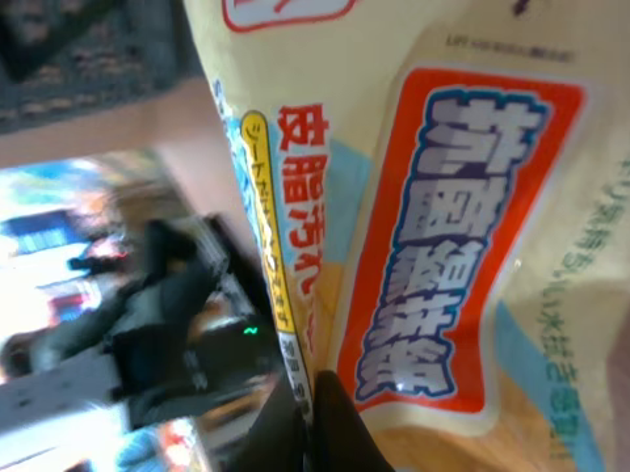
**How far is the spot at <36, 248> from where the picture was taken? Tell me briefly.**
231 centimeters.

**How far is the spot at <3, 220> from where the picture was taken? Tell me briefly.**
226 centimeters.

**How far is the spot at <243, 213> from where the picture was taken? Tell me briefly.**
47 centimeters.

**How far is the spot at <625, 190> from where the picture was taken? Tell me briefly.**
12 centimeters.

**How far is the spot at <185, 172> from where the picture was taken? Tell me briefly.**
66 centimeters.

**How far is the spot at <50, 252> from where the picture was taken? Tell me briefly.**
235 centimeters.

